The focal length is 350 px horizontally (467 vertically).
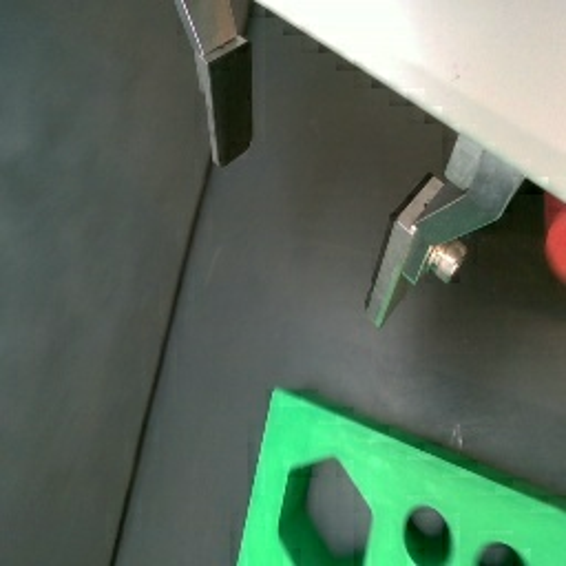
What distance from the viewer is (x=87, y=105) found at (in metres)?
0.272

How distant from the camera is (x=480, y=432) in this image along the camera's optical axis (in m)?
0.206

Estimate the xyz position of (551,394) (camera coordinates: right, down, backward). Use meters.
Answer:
(0.157, 0.047, -0.196)

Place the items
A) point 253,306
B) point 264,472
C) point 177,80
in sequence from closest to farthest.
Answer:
point 264,472, point 253,306, point 177,80

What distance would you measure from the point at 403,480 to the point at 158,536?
208 mm

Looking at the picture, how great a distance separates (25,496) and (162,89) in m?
0.266

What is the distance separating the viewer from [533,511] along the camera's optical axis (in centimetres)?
15.2

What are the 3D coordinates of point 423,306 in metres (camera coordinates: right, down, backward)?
(0.098, 0.010, -0.230)

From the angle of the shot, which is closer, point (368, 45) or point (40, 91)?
point (368, 45)

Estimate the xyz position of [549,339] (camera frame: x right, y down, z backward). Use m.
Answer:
(0.159, 0.024, -0.200)

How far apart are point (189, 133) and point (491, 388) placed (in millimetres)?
273

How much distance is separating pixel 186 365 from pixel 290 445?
0.424 feet

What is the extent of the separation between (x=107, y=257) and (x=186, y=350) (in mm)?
86

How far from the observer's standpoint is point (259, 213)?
0.292 m

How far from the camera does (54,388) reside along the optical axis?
0.267 m

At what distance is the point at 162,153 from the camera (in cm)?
29.7

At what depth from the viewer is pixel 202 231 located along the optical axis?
0.313 meters

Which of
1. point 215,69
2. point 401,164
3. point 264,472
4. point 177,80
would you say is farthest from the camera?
point 177,80

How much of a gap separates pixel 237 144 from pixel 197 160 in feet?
0.495

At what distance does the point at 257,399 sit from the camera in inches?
10.46

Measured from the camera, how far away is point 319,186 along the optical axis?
27.5cm

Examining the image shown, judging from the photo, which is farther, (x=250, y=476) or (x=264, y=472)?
(x=250, y=476)

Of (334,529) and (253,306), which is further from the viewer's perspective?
(253,306)
